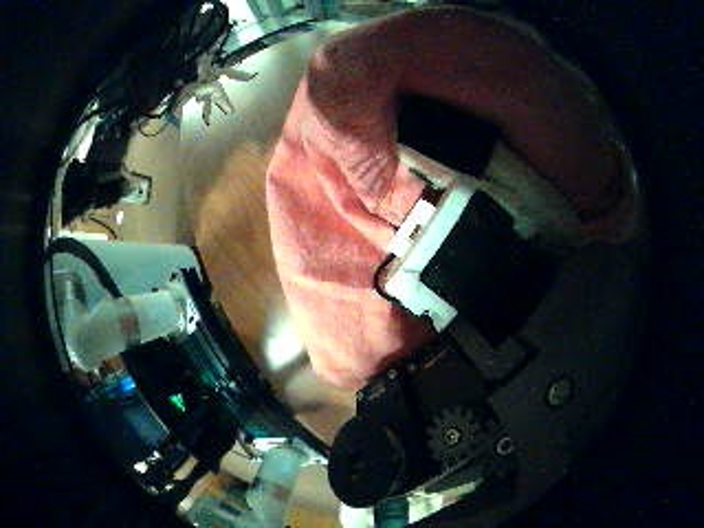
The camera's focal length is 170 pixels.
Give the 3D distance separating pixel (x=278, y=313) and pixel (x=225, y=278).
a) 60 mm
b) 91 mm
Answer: b
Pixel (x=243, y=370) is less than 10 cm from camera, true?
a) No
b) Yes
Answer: a
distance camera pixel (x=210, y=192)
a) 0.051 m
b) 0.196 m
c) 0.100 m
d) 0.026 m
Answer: b
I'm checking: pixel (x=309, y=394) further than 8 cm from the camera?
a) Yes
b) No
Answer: a
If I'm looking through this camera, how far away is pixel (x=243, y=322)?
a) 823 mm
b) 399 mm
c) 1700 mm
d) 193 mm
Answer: d
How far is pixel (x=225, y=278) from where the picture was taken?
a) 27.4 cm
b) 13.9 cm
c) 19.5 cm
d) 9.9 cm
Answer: c
